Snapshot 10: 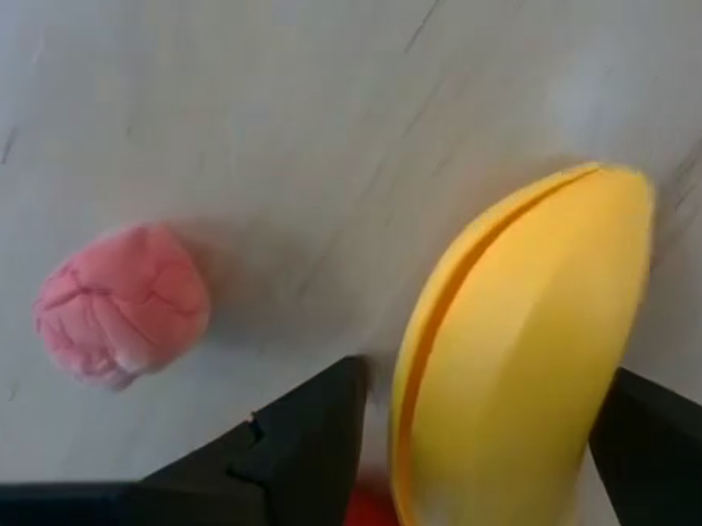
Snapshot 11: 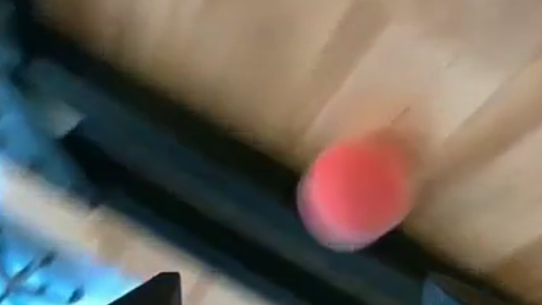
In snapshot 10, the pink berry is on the left.
